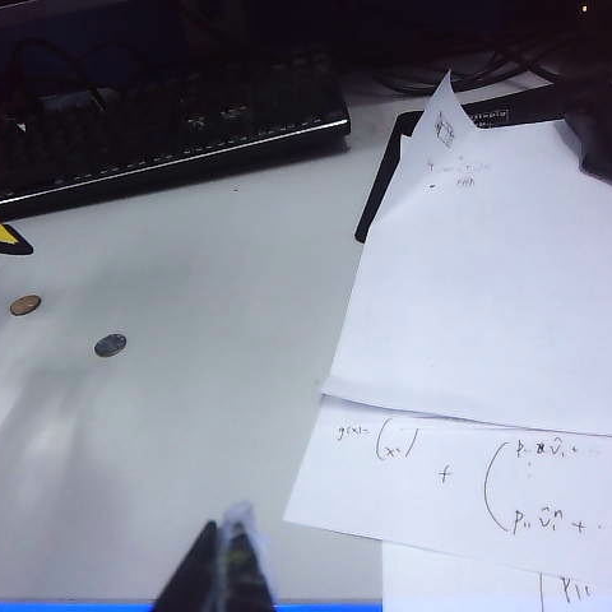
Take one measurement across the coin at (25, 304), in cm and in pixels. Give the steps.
Actual span ≈ 2.1 cm
Edges: (11, 312), (40, 297)
Apparent span = √((40 - 11)² + (312 - 297)²) = 33 px
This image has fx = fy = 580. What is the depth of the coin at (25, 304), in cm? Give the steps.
Depth = focal length × actual span / apparent span = 580 × 2.1 / 33 = 36.9 cm
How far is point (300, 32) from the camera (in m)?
0.623
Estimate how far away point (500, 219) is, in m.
0.367
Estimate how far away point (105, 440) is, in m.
0.286
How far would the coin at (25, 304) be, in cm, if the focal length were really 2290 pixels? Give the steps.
Depth = focal length × actual span / apparent span = 2290 × 2.1 / 33 = 145.7 cm
